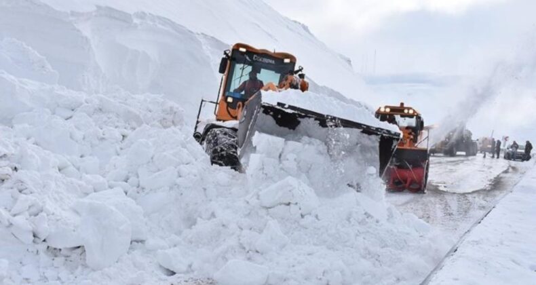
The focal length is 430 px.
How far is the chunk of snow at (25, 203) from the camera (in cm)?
346.7
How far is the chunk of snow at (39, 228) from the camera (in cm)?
340.6
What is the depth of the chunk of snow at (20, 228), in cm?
335.0
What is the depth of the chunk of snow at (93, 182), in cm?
443.8
